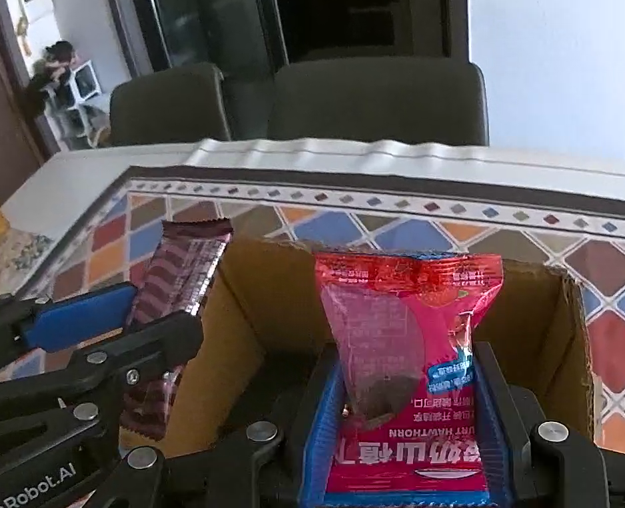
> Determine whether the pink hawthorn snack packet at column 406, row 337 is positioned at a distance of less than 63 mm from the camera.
no
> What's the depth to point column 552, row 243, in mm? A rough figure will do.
384
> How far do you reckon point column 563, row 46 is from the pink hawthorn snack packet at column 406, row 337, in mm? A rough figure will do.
1266
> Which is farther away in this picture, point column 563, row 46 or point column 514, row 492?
point column 563, row 46
